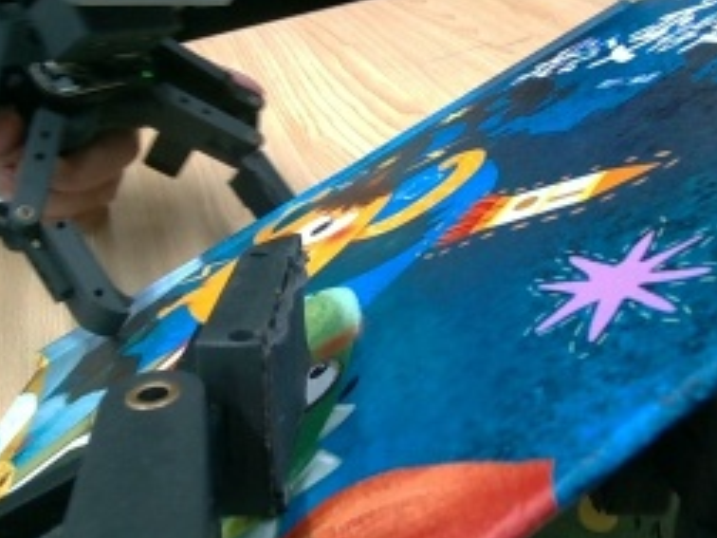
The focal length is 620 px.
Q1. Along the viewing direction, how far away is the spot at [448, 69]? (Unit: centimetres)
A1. About 42.8 centimetres.

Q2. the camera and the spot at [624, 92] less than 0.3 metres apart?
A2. Yes

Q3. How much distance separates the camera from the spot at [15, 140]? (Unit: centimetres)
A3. About 23.6 centimetres.

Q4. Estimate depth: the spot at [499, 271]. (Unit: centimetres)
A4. I'd say 9.7 centimetres.

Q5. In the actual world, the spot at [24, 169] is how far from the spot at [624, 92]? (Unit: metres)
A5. 0.190 metres

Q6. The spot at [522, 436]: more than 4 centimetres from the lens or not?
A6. Yes

